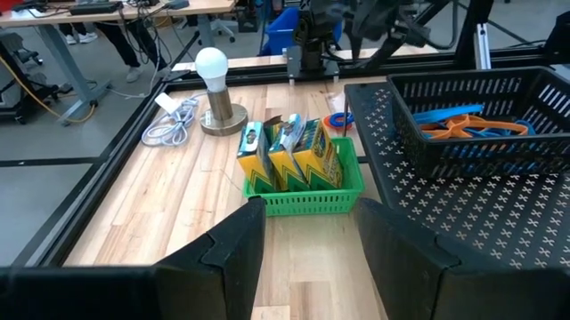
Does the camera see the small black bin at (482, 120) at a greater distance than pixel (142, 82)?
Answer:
no
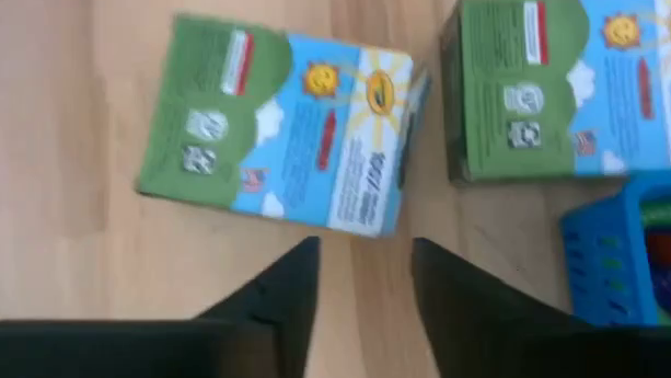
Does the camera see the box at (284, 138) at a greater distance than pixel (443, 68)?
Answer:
no
